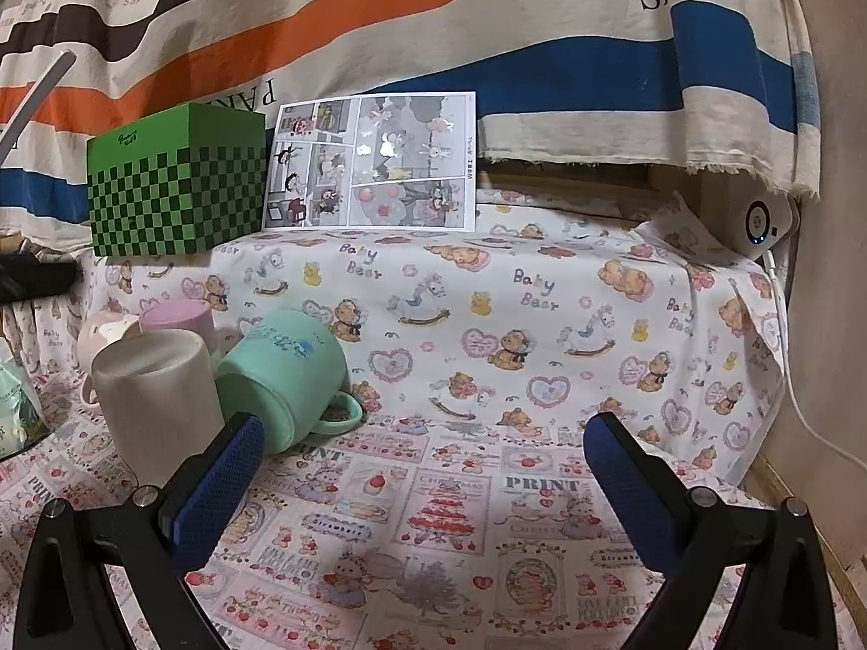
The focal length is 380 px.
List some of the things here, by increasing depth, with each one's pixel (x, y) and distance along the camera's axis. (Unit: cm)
white mug: [157, 394], 15.1 cm
mint green mug: [288, 371], 24.8 cm
pink mug: [195, 316], 24.8 cm
green checkered box: [185, 178], 26.2 cm
comic print sheet: [403, 161], 37.2 cm

